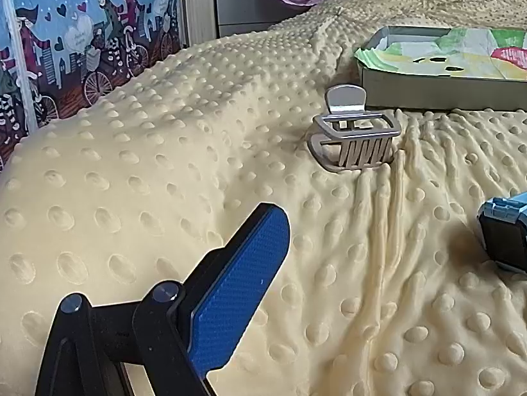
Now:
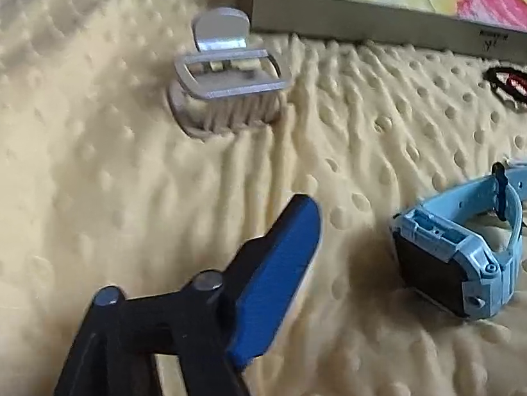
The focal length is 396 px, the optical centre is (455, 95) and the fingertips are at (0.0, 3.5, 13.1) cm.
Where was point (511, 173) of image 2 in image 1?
out of view
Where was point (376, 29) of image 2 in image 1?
[461, 99]
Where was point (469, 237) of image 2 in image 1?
out of view
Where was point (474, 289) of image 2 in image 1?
out of view
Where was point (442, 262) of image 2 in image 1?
[511, 225]
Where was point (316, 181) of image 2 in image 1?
[423, 192]
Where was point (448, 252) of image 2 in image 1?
[515, 215]
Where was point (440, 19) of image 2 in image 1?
[510, 83]
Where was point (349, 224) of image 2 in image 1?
[448, 218]
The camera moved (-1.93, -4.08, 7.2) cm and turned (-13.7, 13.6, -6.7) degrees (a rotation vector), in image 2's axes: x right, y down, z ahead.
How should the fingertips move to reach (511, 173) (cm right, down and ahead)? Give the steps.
Same point in image 1: out of view, so can't triangulate
Depth by eye ≈ 19.3 cm
Right of the camera = (x - centre x) * depth / focal length = (511 - 455) * 19.3 / 396 = 2.7 cm
Down from the camera = (y - centre y) * depth / focal length = (173 - 95) * 19.3 / 396 = 3.8 cm
From the fingertips = (right, down, depth) - fingertips = (2.7, 3.8, 19.3) - (0.0, 3.5, 13.1) = (2.7, 0.3, 6.2) cm
Is that point where the fingertips would close? no
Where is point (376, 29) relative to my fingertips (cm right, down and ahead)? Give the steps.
Same point in image 1: (461, 99)
Lens distortion: small
With the camera's turn undone = (461, 99) rotated by (13.7, -13.6, 6.7) degrees = (369, -4)
Disparity in y = -4 - 29 = -33 px
Pixels from centre = -4 - 95 = -99 px
Depth = (focal length * move down - pixels from centre * move ahead) / disparity = (396 * (-4.08) - (-99) * 7.2) / (-33) = (-1615.68 - (-712.8)) / (-33) = -902.88 / (-33) = 27.4 cm
Right of the camera ≈ -5.7 cm
Down from the camera ≈ -4.7 cm
From the fingertips = (right, down, depth) - fingertips = (-5.7, -4.7, 27.4) - (0.0, 3.5, 13.1) = (-5.7, -8.2, 14.3) cm
Is that point where the fingertips would close? no
